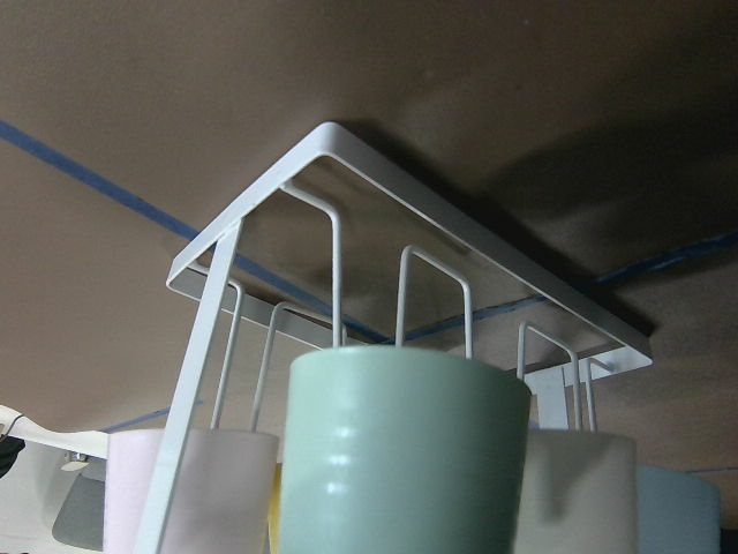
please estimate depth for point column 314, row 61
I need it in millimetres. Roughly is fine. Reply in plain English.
It's roughly 162 mm from the lens.
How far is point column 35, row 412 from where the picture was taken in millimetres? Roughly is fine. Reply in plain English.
Roughly 514 mm from the viewpoint.
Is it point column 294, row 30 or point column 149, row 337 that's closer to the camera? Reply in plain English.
That's point column 294, row 30.
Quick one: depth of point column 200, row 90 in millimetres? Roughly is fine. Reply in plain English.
Looks like 175 mm.
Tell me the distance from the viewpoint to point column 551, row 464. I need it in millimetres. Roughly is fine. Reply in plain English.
Point column 551, row 464 sits about 177 mm away.
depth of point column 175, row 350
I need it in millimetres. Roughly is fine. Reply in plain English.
Its depth is about 361 mm.
